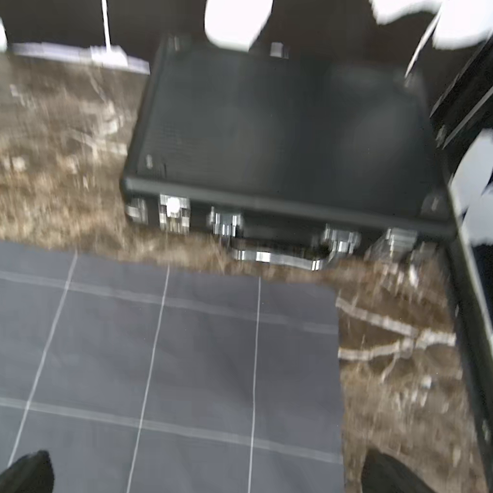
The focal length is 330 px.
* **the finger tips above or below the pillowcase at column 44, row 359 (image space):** below
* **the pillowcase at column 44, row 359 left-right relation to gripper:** left
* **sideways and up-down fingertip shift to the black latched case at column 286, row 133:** 8 centimeters right, 7 centimeters up
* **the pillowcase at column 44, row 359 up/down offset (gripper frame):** 9 centimeters down
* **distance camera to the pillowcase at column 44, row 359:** 27 centimeters
